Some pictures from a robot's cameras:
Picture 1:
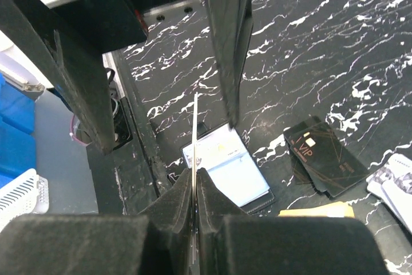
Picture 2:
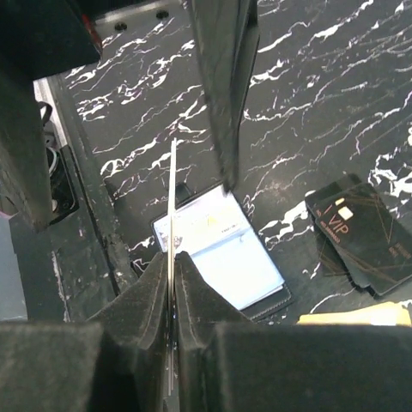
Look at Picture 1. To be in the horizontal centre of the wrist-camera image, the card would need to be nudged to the left.
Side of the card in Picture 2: right.
